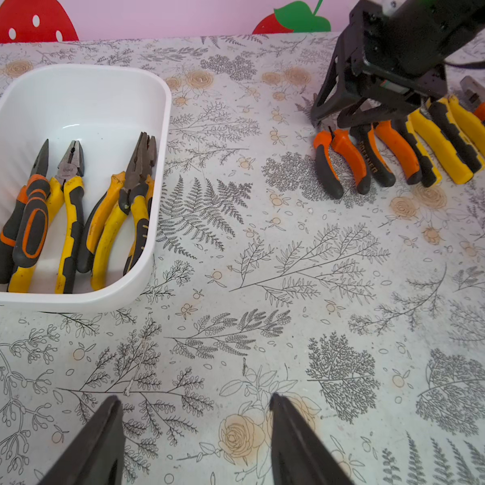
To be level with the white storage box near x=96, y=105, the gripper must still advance 27.7 cm.
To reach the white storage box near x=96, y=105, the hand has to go left.
